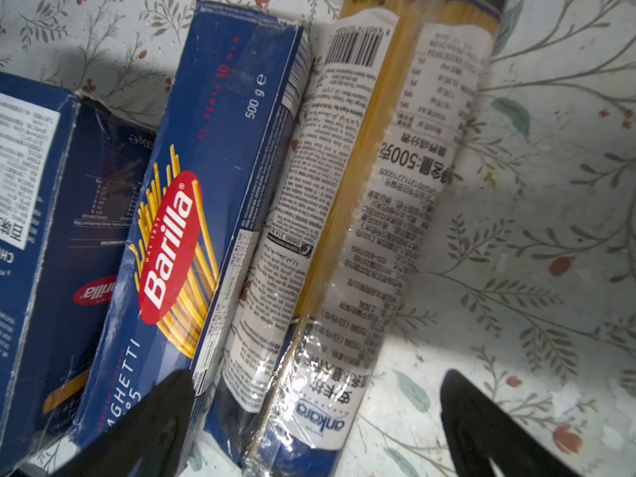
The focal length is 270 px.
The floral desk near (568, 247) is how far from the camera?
13.4 centimetres
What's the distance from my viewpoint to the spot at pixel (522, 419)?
13.8 centimetres
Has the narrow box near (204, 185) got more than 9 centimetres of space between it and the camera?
yes
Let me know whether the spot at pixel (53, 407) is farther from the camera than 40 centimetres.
no
